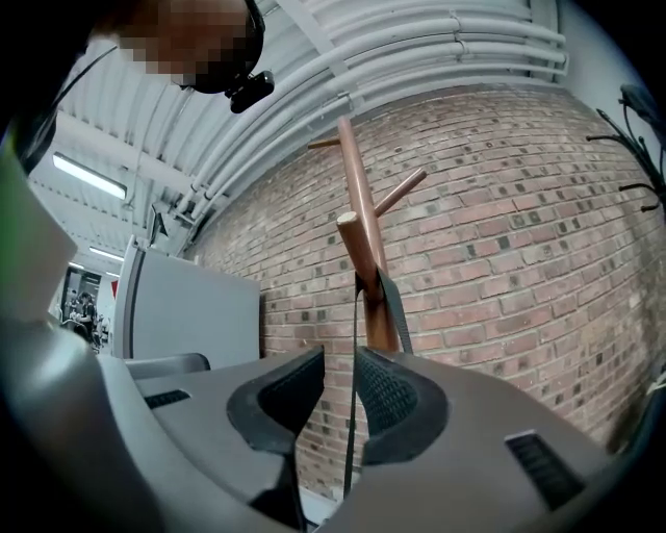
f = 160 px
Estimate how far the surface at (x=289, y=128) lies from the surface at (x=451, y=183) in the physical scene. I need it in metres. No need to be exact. Best guess: 1.09 meters.
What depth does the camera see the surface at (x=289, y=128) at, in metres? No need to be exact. It's 0.89 meters away.
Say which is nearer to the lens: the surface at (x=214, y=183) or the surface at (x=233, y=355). Closer: the surface at (x=233, y=355)
